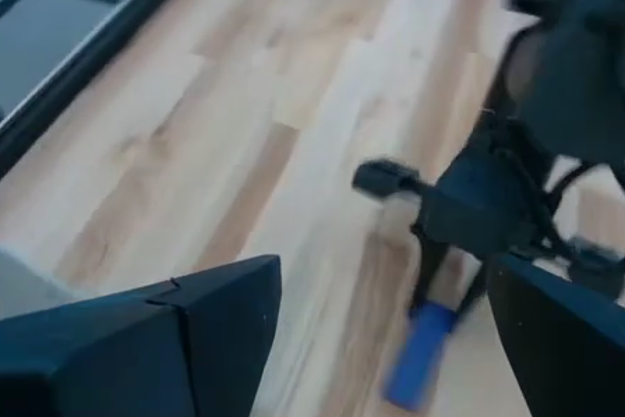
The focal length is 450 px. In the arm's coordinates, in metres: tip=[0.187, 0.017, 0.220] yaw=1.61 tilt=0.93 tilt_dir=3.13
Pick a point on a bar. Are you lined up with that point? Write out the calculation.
Bar: at (420, 357)
Going straight down, the gripper lands at: (337, 414)
Error right in the image ≈ 0.058 m
Error up in the image ≈ 0.037 m
Image right, in the arm's axes = (cos(yaw), sin(yaw)) = (cos(1.61), sin(1.61)) = (-0.039, 0.999)
Image up, in the arm's axes = (-sin(yaw), cos(yaw)) = (-0.999, -0.039)
Move = error right * image right + error up * image up = 0.058 * (-0.039, 0.999) + 0.037 * (-0.999, -0.039) = (-0.039, 0.056) m
Goal = tip + move = (0.187, 0.017) + (-0.039, 0.056) = (0.148, 0.073) m
Length of the move = sqrt((-0.039)^2 + 0.056^2) = 0.068 m
Lined up (within 0.02 m)? 0.068 >= 0.02, so no
